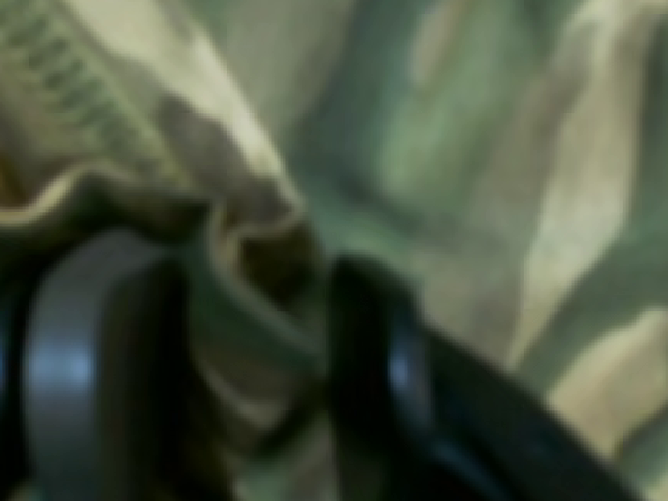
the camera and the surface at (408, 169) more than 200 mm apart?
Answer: No.
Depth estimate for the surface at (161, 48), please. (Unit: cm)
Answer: 8.9 cm.
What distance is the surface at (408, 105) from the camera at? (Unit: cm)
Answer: 10.3 cm.
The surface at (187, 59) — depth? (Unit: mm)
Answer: 90 mm.
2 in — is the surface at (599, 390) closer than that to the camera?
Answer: No.
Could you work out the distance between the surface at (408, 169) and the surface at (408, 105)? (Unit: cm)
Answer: 0.7 cm.
